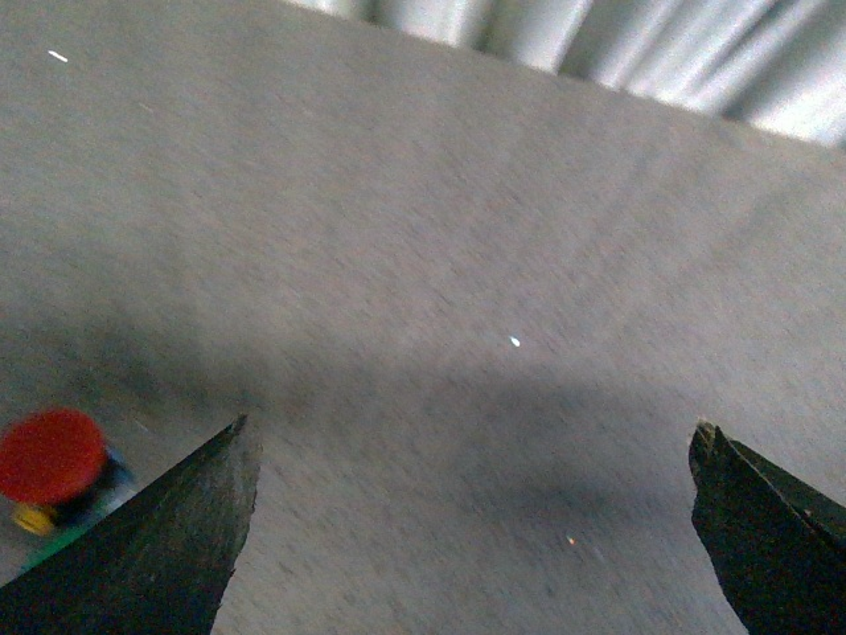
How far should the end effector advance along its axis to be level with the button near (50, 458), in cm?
5.6 cm ahead.
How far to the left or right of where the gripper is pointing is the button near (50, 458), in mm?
137 mm to the left, more or less.
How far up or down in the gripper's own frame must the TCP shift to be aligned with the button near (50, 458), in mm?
Shift 60 mm down.
